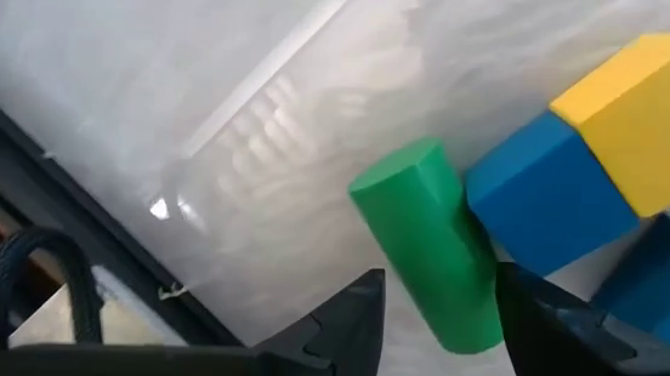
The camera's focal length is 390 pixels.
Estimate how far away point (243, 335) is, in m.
0.169
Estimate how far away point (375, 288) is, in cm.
8.6
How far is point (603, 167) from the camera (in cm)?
8.8
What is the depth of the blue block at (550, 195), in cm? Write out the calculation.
True size ~ 2.9 cm
Opposite edges: (493, 236), (597, 163)
Size in the image = sqrt((597 - 493)**2 + (236 - 163)**2) = 127 px
Distance from the camera = focal length * true size / size in the image = 390 * 2.9 / 127 = 8.9 cm
